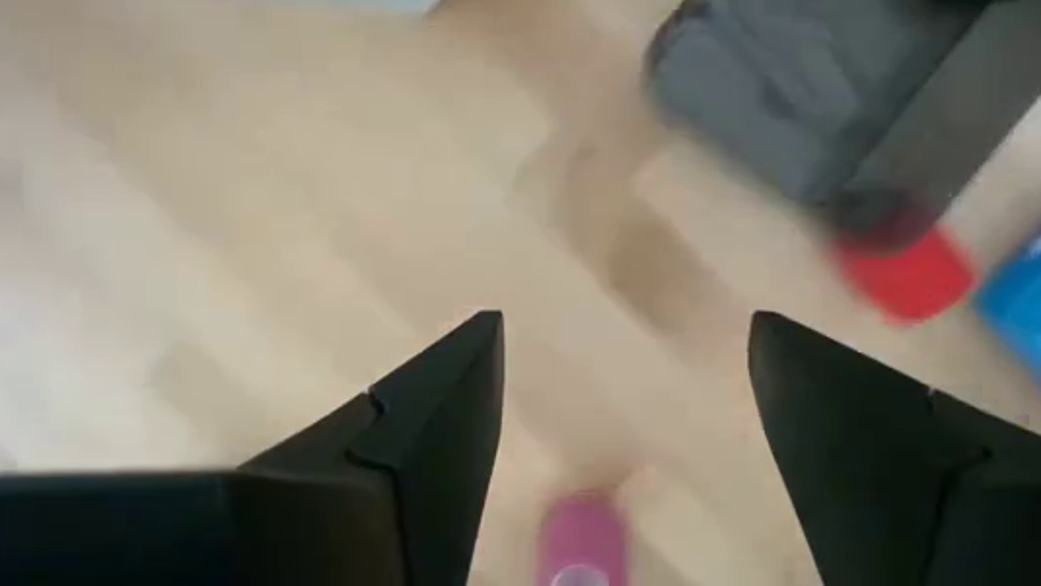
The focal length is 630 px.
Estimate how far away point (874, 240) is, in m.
0.318
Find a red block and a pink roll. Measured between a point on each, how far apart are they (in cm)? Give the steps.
Red block: at (909, 267), depth ≈ 30.6 cm
Pink roll: at (582, 538), depth ≈ 33.0 cm
Gap in the image plane ≈ 21.4 cm
Depth gap = 33.0 - 30.6 = 2.4 cm
Straight-line distance = √(gap in the image plane² + depth gap²) = √(21.4² + 2.4²) = 21.5 cm
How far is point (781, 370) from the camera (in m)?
0.094
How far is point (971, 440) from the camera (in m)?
0.063
